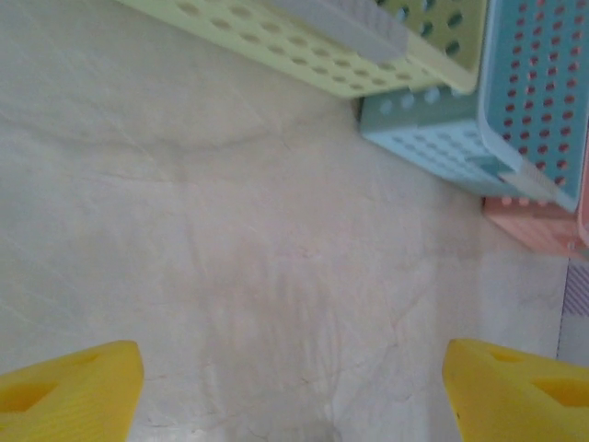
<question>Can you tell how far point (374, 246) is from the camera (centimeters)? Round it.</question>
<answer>26 centimeters</answer>
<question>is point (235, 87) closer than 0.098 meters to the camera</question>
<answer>no</answer>
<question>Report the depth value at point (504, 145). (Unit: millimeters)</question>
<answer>191 millimeters</answer>
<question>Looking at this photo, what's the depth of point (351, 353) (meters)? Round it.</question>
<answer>0.25 meters</answer>
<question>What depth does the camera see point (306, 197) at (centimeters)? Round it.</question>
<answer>22 centimeters</answer>
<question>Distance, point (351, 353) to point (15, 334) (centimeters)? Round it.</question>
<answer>19 centimeters</answer>
